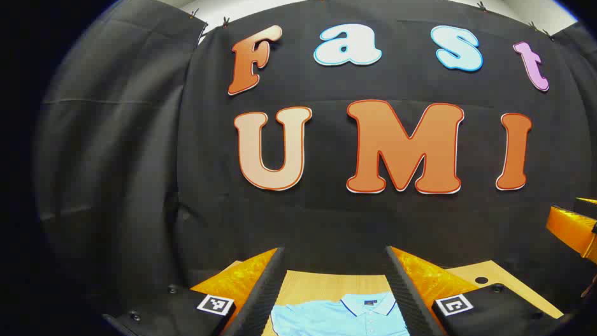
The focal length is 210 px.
<question>Looking at this photo, what's the depth of the surface at <306, 219>?
Options: 71.5 centimeters | 109.9 centimeters</question>
<answer>71.5 centimeters</answer>
<question>Looking at this photo, what's the depth of the surface at <457, 178>?
Options: 51.1 centimeters | 34.3 centimeters | 23.0 centimeters | 15.5 centimeters</question>
<answer>51.1 centimeters</answer>
<question>Looking at this photo, what's the depth of the surface at <232, 124>?
Options: 86.1 centimeters | 156.8 centimeters</question>
<answer>86.1 centimeters</answer>
<question>Looking at this photo, what's the depth of the surface at <439, 204>?
Options: 111.9 centimeters | 54.0 centimeters</question>
<answer>54.0 centimeters</answer>
<question>Looking at this photo, what's the depth of the surface at <277, 138>?
Options: 42.7 centimeters | 76.0 centimeters</question>
<answer>76.0 centimeters</answer>
<question>Looking at this photo, what's the depth of the surface at <260, 301>?
Options: 8.9 centimeters | 13.2 centimeters | 19.5 centimeters | 6.0 centimeters</question>
<answer>8.9 centimeters</answer>
<question>How far off is the surface at <449, 219> from whoever took this picture?
Options: 52.8 centimeters | 12.6 centimeters | 108.2 centimeters | 25.7 centimeters</question>
<answer>52.8 centimeters</answer>
<question>The surface at <306, 219> from the surface at <260, 301>, distance?
Options: 21.1 centimeters | 64.1 centimeters | 36.7 centimeters | 111.8 centimeters</question>
<answer>64.1 centimeters</answer>
